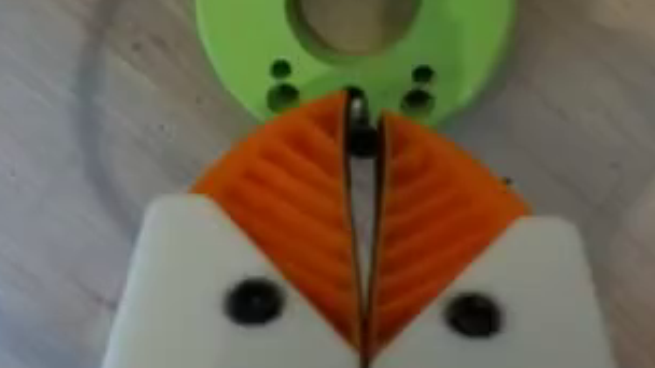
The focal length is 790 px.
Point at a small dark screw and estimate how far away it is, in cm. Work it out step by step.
Location: (255, 302)
Endpoints: (225, 302), (283, 302)
Size in the image = 283 - 225 = 58 px
True size ≈ 1.0 cm
Distance from the camera = focal length · true size / size in the image = 790 · 1.0 / 58 = 13.6 cm
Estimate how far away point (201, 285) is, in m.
0.147
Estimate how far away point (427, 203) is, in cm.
17.1
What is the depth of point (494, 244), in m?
0.162
